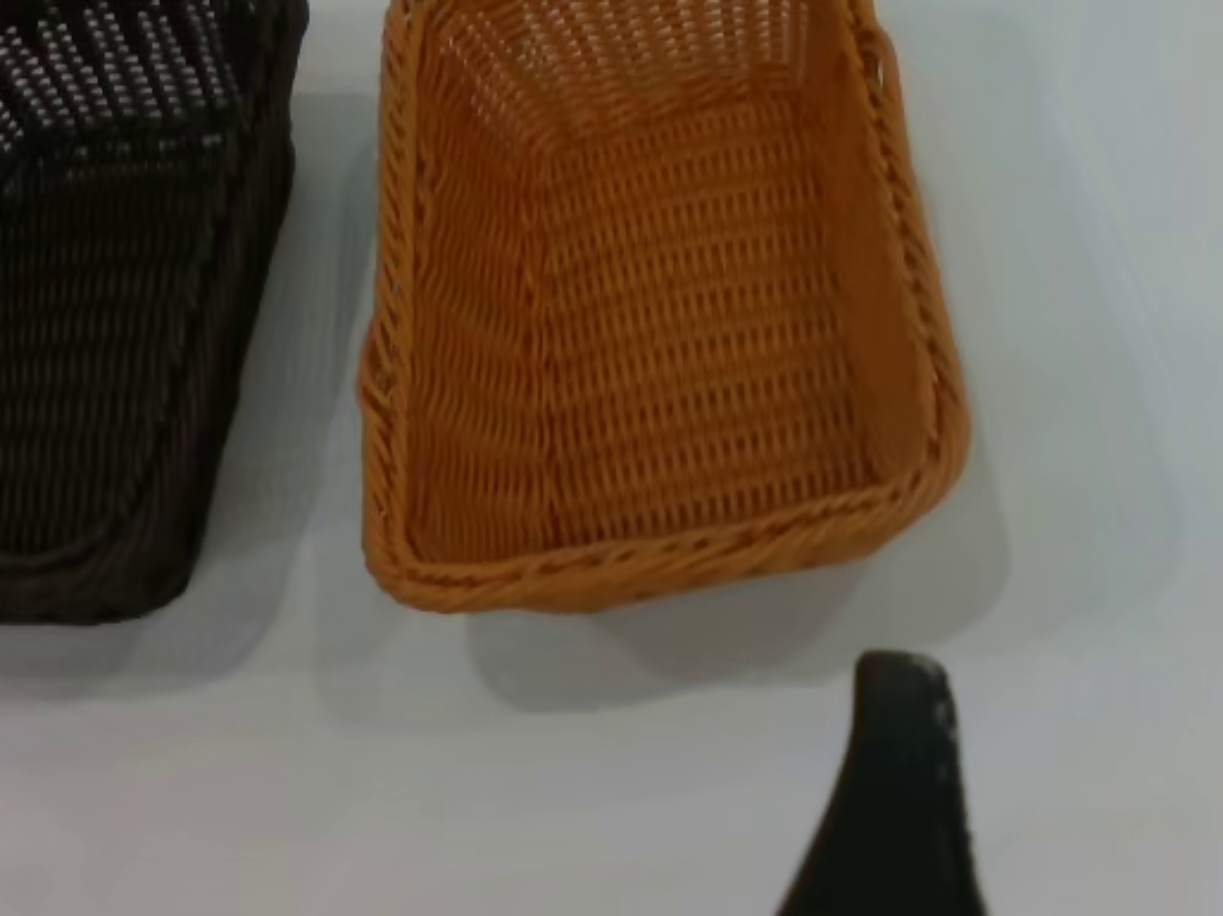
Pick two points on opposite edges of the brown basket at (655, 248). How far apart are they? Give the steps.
True size ≈ 19.8 cm
Edge pixels: (379, 260), (925, 232)
Size in pixels = √((925 - 379)² + (260 - 232)²) = 547 px
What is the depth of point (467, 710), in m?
0.520
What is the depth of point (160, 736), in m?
0.540
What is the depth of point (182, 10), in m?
0.646
